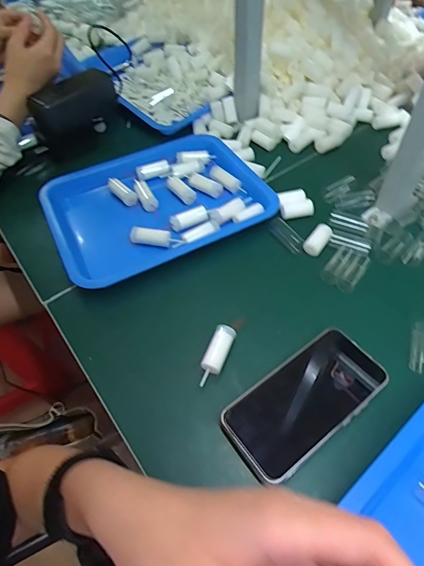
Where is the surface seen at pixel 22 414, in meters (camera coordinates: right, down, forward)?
(-0.536, 0.371, 1.048)

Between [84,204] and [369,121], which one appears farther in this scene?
[369,121]

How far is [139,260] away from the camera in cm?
46.9

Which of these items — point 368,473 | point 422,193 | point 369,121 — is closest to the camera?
point 368,473

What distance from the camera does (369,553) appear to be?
0.147 metres

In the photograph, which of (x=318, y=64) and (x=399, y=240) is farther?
(x=318, y=64)

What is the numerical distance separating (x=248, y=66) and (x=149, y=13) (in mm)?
405

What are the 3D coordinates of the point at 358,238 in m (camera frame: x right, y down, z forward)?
(0.184, -0.056, 0.465)

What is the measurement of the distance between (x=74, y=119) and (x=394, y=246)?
518 millimetres

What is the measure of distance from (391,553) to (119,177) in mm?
541

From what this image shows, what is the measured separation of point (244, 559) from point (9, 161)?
0.596 m

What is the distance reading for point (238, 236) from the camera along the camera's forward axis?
0.481 meters

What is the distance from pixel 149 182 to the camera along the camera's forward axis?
1.818ft

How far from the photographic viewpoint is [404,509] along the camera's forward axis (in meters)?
0.298

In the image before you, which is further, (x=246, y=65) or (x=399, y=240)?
(x=246, y=65)

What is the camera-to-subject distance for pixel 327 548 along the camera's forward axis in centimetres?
15.0

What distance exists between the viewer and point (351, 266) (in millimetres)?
437

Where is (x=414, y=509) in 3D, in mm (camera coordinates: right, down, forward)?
(163, 182, 298)

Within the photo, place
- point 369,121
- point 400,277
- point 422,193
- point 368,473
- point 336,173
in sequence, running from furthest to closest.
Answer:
point 369,121, point 336,173, point 422,193, point 400,277, point 368,473

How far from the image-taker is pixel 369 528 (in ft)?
0.498

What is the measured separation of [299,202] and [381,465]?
331mm

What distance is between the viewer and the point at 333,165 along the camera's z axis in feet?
1.919

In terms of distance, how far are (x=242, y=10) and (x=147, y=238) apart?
1.181ft
